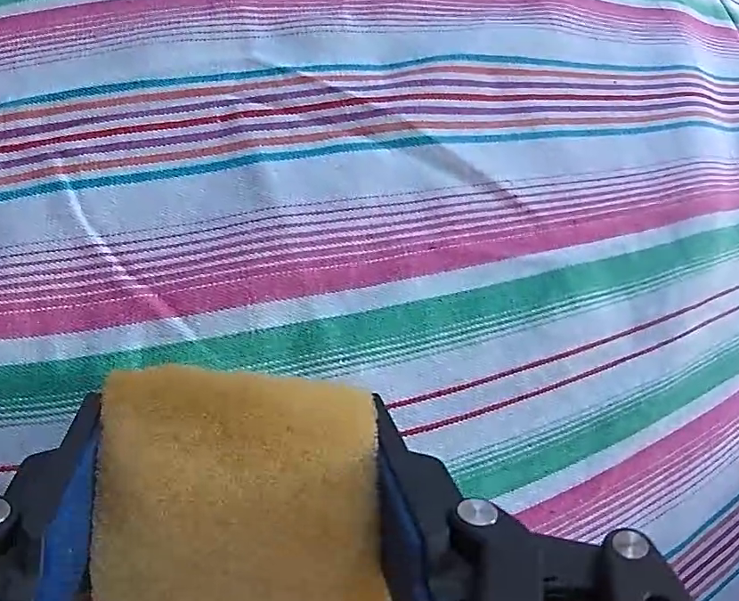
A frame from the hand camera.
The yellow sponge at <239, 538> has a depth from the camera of 9.0 centimetres.
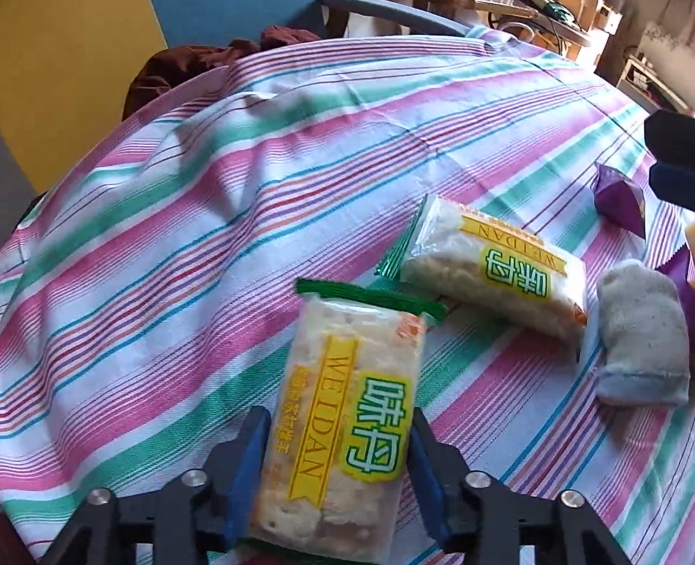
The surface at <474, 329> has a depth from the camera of 14.7 centimetres.
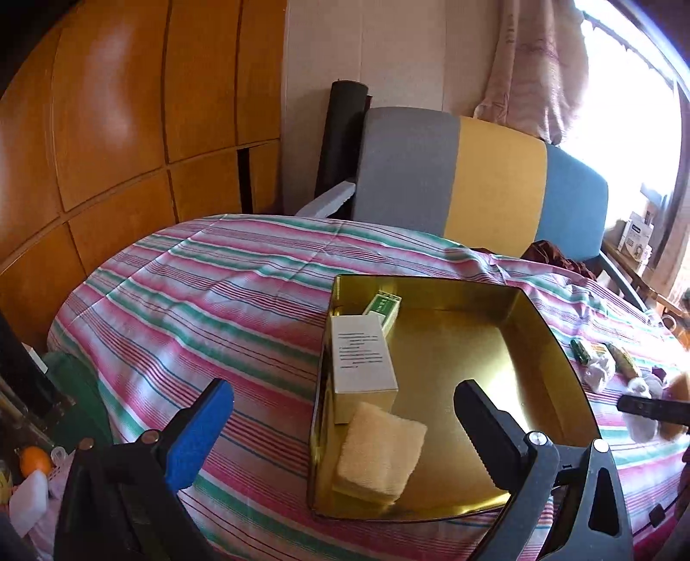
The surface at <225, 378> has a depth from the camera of 26.3 centimetres.
